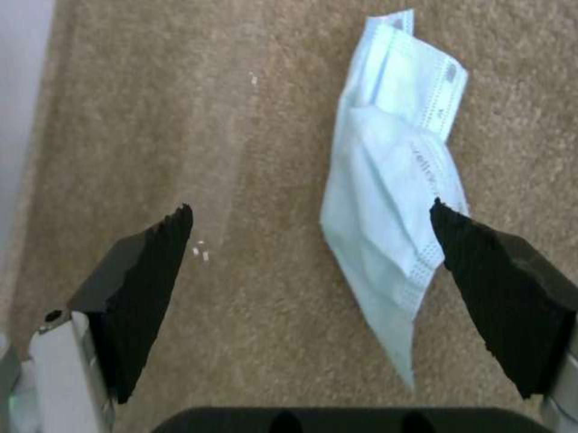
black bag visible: no
the light-blue mask near (391,198) z distance from camera: 14 centimetres
